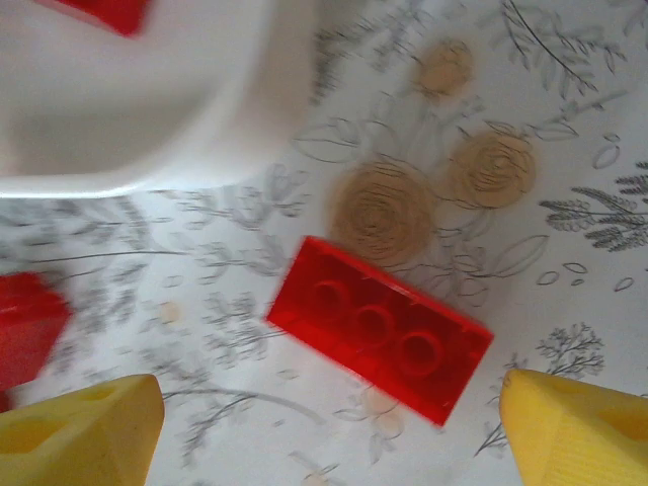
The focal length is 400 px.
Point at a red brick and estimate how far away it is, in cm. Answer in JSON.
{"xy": [380, 329], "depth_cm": 12.1}
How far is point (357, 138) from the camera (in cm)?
14.5
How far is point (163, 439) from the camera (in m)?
0.165
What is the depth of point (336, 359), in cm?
12.3
